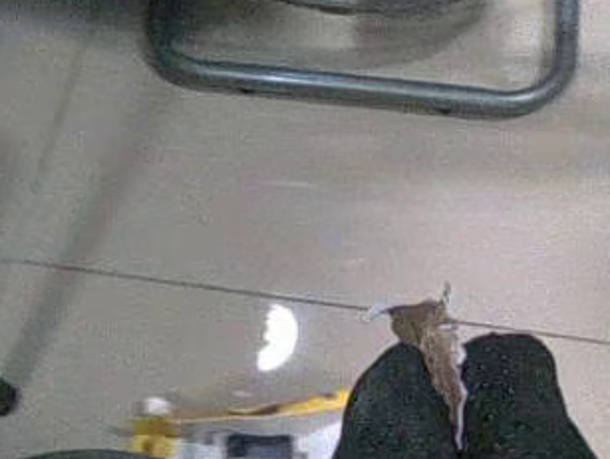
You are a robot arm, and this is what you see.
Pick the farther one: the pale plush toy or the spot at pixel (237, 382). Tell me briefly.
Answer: I can't spot any pale plush toy.
Not the pixel distance, the real one: how far is the spot at pixel (82, 32) from the brown scrap at (430, 328)? Use a full sentence.
Answer: The actual distance between the spot at pixel (82, 32) and the brown scrap at (430, 328) is close to 852 millimetres.
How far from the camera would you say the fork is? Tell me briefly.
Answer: I can't spot any fork.
How far from the camera would you say the spot at pixel (463, 245) is? Use a full sentence.
Answer: The z-distance from the camera to the spot at pixel (463, 245) is 751 millimetres.
